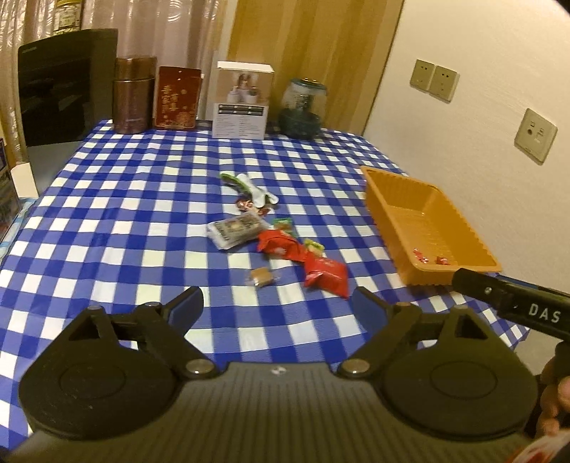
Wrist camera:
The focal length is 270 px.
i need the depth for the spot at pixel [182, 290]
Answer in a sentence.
In this image, the depth of the spot at pixel [182, 290] is roughly 11.0 inches.

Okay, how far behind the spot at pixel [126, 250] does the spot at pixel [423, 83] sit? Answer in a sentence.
The spot at pixel [423, 83] sits deeper in the scene than the spot at pixel [126, 250], by 11.3 inches.

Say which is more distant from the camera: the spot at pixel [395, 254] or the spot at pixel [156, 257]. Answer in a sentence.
Given the spot at pixel [395, 254] and the spot at pixel [156, 257], the farther one from the lens is the spot at pixel [395, 254].

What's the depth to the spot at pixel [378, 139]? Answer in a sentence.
The camera sees the spot at pixel [378, 139] at a depth of 31.7 inches.

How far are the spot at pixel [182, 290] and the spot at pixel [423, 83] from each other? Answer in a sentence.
In the real scene, the spot at pixel [182, 290] and the spot at pixel [423, 83] are separated by 30.0 inches, point to point.

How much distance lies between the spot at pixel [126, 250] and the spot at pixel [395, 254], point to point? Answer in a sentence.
The distance from the spot at pixel [126, 250] to the spot at pixel [395, 254] is 14.8 inches.

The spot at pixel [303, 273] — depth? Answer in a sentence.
From the look of it, the spot at pixel [303, 273] is 13.2 inches from the camera.

